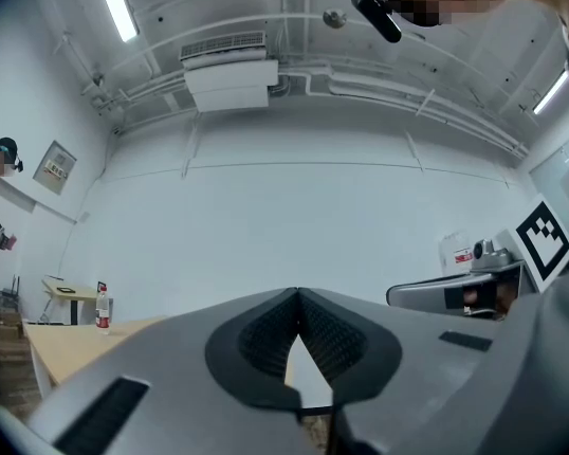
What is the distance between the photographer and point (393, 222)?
4.192ft

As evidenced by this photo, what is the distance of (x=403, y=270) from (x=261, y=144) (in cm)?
188.8

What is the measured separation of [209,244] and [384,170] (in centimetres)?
184.8

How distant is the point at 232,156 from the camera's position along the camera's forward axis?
1.56m

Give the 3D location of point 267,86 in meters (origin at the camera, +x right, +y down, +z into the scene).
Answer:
(-0.214, -1.476, 1.315)

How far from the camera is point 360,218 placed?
4.285ft

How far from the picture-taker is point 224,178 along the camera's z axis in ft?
4.88

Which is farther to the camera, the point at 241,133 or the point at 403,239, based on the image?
the point at 241,133

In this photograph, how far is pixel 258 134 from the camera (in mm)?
1693

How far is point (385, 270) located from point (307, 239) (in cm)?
70.4

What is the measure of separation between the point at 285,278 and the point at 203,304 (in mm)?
674

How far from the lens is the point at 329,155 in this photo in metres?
1.53

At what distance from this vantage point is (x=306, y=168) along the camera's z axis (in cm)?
148.1

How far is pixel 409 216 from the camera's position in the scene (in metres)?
1.28

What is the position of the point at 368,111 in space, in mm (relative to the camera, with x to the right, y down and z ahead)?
(1211, -1675, 1784)

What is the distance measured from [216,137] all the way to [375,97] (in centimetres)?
193.6

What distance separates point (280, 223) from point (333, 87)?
1484mm

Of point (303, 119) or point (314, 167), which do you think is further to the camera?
point (303, 119)

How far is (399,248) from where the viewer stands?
120.7 cm

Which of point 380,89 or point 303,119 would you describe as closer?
point 380,89

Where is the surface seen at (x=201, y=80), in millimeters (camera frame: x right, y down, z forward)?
(-920, -1507, 1194)
